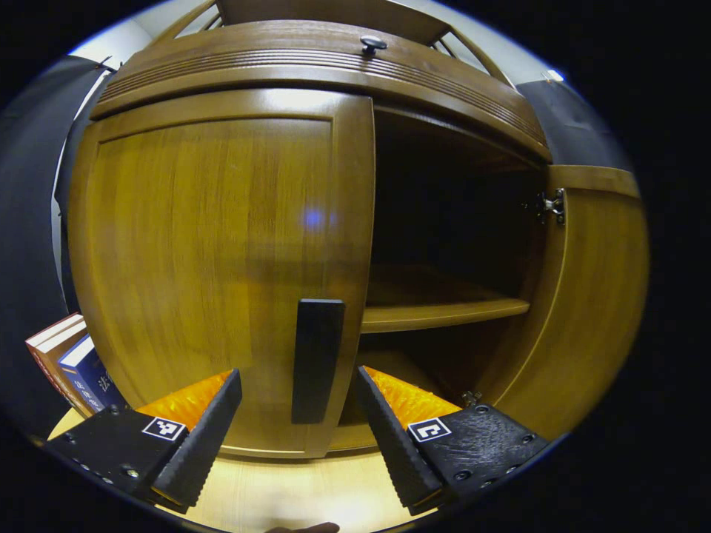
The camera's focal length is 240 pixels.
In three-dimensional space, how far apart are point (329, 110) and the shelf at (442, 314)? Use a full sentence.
Measured in 3D, the distance from point (329, 110) to the shelf at (442, 314) is 0.226 meters.
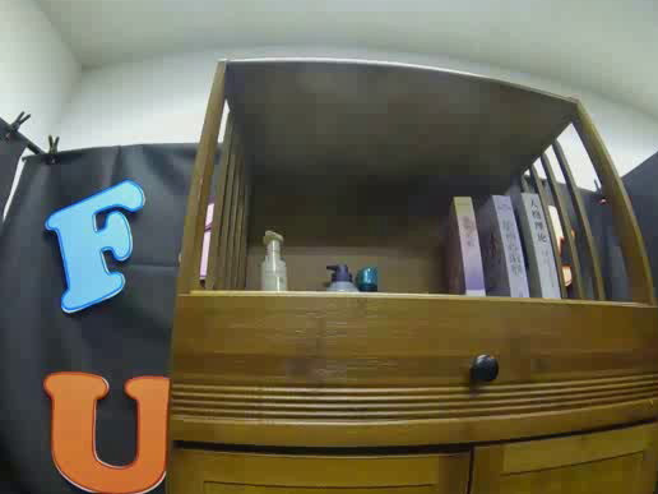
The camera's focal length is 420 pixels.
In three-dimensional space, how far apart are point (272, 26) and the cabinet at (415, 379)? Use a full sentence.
Measured in 3D, the distance from point (272, 26) to the cabinet at (415, 379) is 1.805 meters.
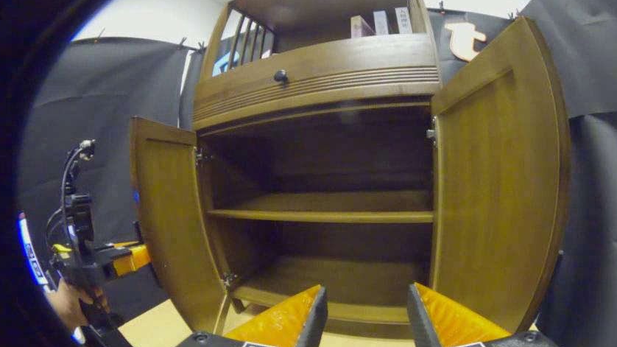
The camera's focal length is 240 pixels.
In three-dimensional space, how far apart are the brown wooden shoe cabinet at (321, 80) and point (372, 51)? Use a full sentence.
Measured in 3D, the distance from the brown wooden shoe cabinet at (321, 80) to point (372, 51) is 0.107 meters.
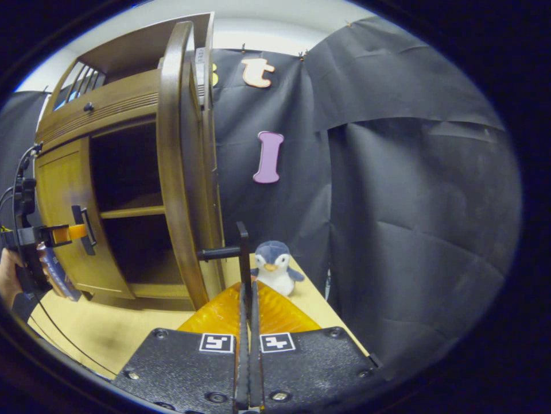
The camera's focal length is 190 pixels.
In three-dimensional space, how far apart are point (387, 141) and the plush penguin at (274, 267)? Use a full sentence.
Measured in 3D, the distance from point (387, 141) to the plush penguin at (274, 267) is 0.594 meters.
